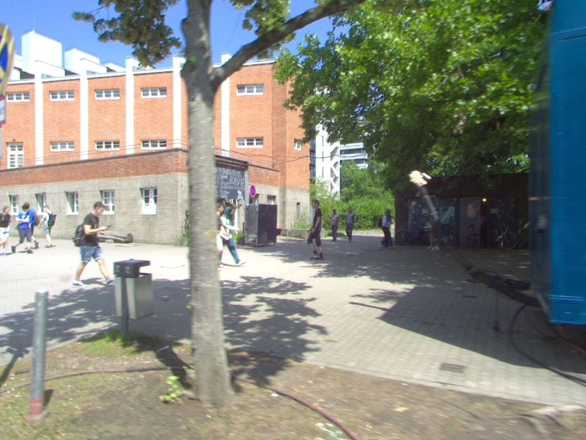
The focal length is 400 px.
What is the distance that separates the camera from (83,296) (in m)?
7.24

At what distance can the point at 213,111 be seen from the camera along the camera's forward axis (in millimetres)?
2963

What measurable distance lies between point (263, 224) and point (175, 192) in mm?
4200

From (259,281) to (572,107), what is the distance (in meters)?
6.32

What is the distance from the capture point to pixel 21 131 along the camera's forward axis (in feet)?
86.3

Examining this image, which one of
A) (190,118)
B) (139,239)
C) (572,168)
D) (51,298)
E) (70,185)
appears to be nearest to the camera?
(190,118)

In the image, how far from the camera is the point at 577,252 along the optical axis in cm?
333

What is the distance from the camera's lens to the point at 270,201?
24.9 m

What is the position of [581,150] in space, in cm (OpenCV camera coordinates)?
(228, -53, 332)

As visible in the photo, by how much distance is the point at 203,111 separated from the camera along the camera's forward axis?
9.41 feet

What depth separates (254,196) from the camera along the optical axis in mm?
19869

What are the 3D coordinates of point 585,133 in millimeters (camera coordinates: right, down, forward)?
(2304, -660, 3317)

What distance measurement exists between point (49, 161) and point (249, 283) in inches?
967

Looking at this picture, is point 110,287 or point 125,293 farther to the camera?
point 110,287

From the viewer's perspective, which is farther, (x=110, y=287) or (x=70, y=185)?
(x=70, y=185)

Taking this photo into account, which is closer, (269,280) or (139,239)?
(269,280)

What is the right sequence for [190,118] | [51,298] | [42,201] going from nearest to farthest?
[190,118] < [51,298] < [42,201]

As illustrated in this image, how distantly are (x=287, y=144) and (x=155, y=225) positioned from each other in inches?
425

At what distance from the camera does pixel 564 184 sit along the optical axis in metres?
3.35

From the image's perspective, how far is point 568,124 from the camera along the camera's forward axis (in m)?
3.34

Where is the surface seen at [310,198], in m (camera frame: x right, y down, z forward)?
(1.48, -1.80, 34.15)

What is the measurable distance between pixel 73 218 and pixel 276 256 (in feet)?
44.4

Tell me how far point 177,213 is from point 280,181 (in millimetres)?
9519
